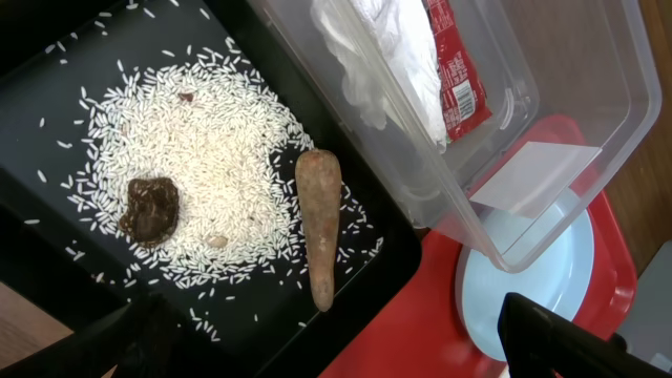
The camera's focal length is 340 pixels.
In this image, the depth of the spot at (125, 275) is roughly 22 centimetres.
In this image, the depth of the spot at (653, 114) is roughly 24 centimetres.
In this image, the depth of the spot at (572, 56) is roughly 27 centimetres.
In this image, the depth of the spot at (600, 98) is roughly 27 centimetres.
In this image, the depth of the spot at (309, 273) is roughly 27 centimetres.
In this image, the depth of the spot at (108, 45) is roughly 20 centimetres.
